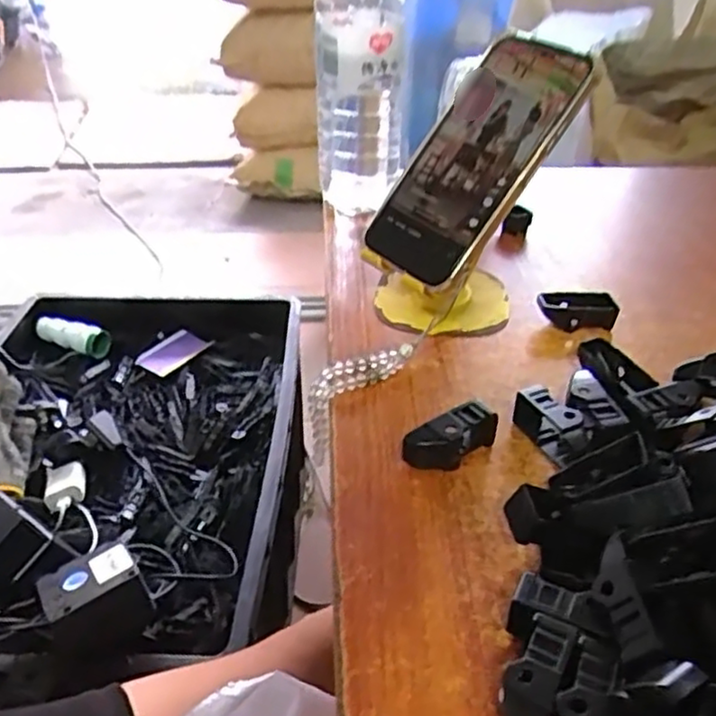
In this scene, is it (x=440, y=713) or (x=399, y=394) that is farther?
(x=399, y=394)

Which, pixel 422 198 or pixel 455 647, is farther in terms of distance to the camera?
pixel 422 198

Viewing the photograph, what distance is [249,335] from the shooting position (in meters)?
1.049

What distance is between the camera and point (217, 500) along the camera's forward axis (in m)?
0.786

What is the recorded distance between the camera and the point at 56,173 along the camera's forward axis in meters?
2.354

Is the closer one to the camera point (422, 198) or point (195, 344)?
point (422, 198)

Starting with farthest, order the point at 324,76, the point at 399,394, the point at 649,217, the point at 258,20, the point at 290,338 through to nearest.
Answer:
the point at 258,20
the point at 290,338
the point at 649,217
the point at 324,76
the point at 399,394

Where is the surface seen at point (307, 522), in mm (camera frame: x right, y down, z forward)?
(-79, 256, 1087)

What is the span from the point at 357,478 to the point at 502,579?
0.089m

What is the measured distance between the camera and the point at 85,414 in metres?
0.906

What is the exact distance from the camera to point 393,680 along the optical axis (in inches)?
10.52

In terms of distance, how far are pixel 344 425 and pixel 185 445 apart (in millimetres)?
528

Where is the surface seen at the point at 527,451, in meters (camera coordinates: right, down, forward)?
(0.090, 0.049, 0.369)

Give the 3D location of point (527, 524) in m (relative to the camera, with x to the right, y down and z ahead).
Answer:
(0.072, 0.071, 0.300)

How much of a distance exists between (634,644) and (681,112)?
96.0 cm

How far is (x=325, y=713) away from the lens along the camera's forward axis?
0.333m

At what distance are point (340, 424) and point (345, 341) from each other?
0.293 feet

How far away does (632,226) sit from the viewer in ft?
2.466

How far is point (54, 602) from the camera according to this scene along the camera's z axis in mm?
567

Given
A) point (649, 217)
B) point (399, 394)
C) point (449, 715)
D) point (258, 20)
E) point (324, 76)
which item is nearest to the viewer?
point (449, 715)

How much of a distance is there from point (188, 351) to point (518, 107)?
68.8cm

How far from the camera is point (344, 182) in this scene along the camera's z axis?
23.54 inches

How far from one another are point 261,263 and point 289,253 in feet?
0.263
